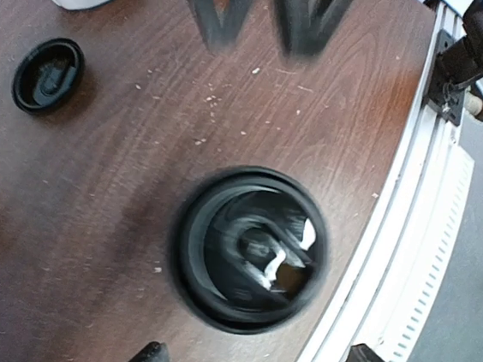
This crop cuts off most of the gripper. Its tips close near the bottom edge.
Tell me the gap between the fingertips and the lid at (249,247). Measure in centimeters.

5.4

